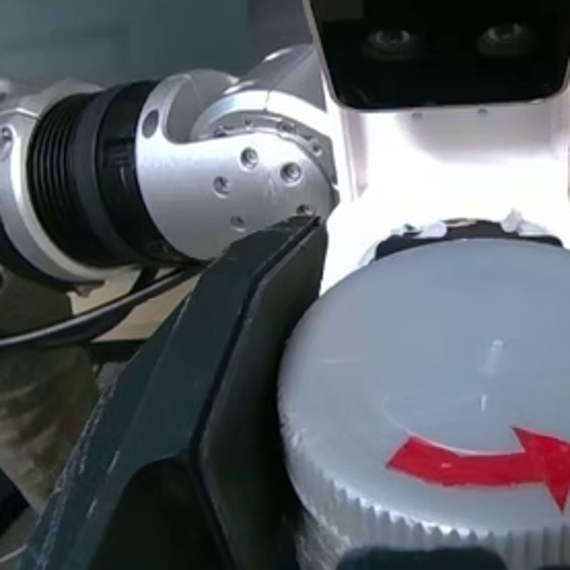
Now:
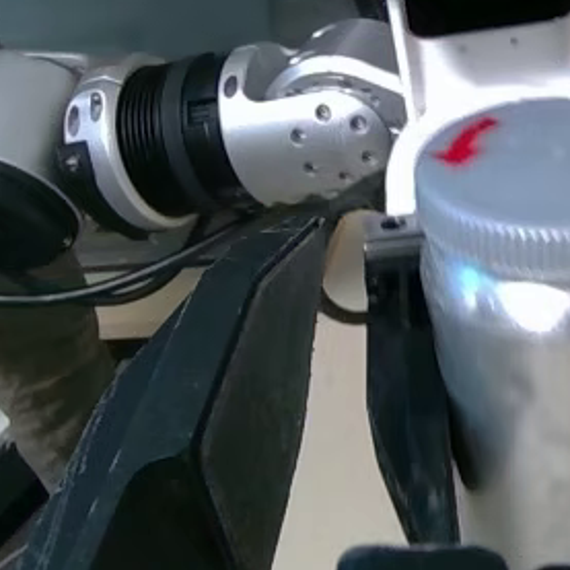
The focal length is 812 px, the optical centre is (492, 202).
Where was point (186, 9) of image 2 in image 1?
[167, 5]
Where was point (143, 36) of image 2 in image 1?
[123, 32]
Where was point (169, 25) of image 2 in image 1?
[151, 22]
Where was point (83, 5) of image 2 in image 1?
[61, 1]
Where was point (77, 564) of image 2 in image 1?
on the gripper
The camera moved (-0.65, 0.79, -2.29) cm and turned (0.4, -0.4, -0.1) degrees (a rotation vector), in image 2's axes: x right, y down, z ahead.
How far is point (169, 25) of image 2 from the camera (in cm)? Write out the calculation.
In image 1: (151, 22)
Lens distortion: small
With the camera's turn undone = (151, 22) rotated by (-0.4, 0.4, 0.1) degrees = (158, 28)
Disparity in x = 158 − 169 = -11 px
Pixels from centre = 158 − 492 = -334 px
Depth = (focal length × move right − pixels from centre × move ahead) / disparity = (812 × (-0.65) − (-334) × (-2.29)) / (-11) = (-527.8 − 764.86) / (-11) = -1292.66 / (-11) = 117.5 cm
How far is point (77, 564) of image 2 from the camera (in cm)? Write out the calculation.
In image 1: it moves with the camera, so can't triangulate
Depth ≈ 6.6 cm
